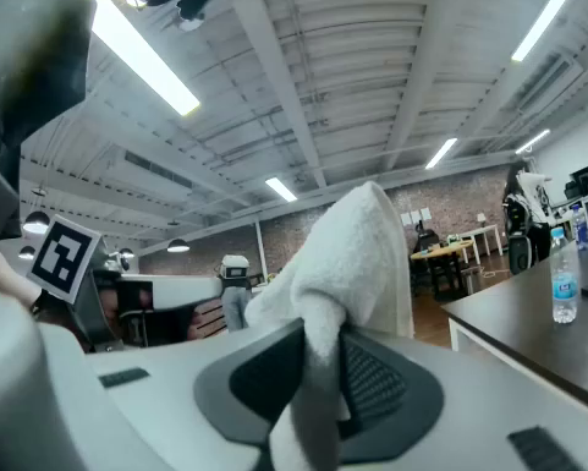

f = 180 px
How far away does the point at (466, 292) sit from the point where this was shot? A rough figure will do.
2.0 meters
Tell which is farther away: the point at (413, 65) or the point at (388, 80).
The point at (388, 80)
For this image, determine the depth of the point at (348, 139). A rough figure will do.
3.0 meters
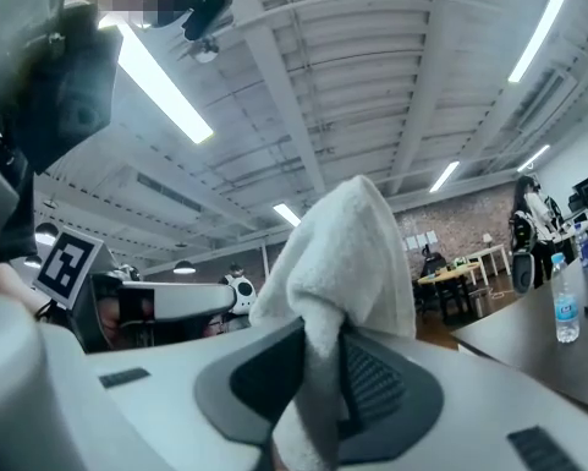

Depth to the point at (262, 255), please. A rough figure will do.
5.0 meters
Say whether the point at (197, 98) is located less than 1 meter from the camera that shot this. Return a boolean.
False
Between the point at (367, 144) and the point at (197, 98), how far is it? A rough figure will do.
2.5 meters
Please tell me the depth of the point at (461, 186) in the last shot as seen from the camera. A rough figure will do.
3.6 meters
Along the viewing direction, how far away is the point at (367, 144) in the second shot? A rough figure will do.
2.6 meters
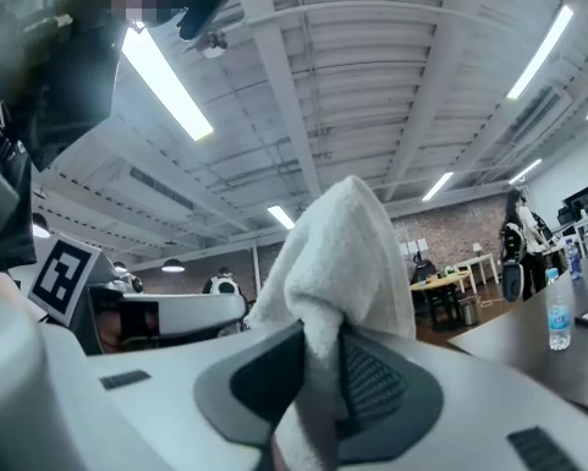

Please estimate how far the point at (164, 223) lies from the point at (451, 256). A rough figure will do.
7.2 meters
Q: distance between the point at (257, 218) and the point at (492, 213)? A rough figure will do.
6.7 meters
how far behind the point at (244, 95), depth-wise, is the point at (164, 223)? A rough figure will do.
2.6 meters
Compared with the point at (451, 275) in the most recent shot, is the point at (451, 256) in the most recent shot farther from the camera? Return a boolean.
True
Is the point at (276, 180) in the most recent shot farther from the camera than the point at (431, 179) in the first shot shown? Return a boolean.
False
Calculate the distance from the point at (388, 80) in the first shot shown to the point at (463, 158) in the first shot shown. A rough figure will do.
3.4 meters
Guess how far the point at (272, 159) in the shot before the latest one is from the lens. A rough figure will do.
2.8 meters
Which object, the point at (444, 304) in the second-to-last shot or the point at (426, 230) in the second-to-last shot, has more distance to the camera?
The point at (426, 230) in the second-to-last shot
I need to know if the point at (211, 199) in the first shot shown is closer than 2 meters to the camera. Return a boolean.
False
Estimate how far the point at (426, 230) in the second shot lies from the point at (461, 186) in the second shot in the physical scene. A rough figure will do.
1.7 meters
